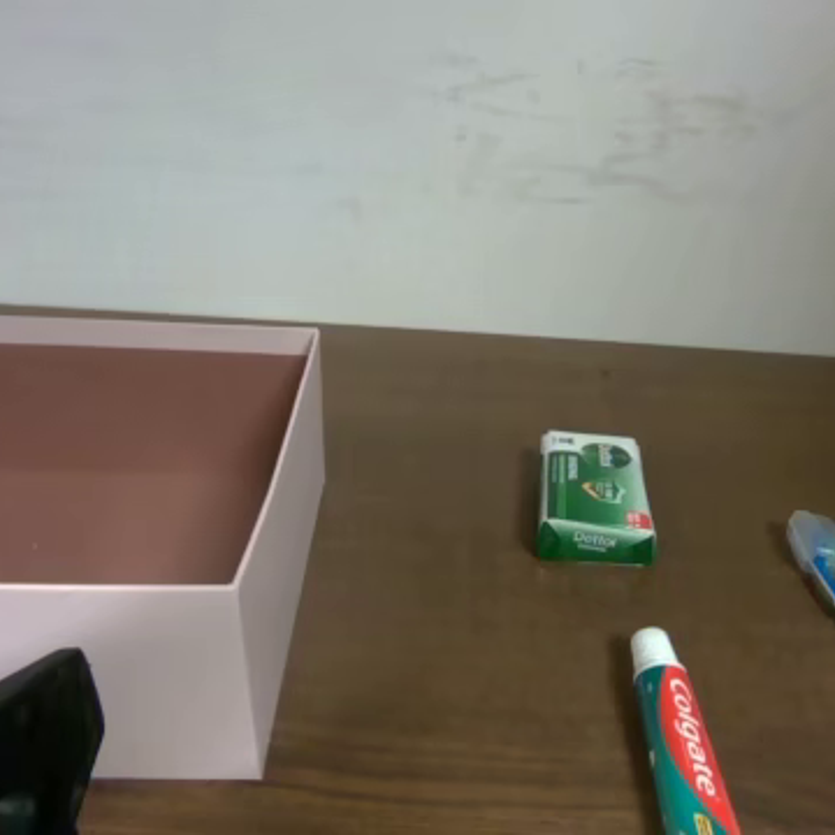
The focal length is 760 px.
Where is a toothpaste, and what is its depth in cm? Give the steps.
Pixel: (680, 787)
Endpoints: (648, 744), (703, 727)
Apparent span = √((703 − 648)² + (744 − 727)²) = 58 px
Actual span ≈ 2.1 cm
Depth = focal length × actual span ÷ apparent span = 760 × 2.1 ÷ 58 = 27.5 cm
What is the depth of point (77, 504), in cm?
39.5
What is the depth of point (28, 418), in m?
0.399
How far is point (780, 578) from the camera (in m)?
0.375
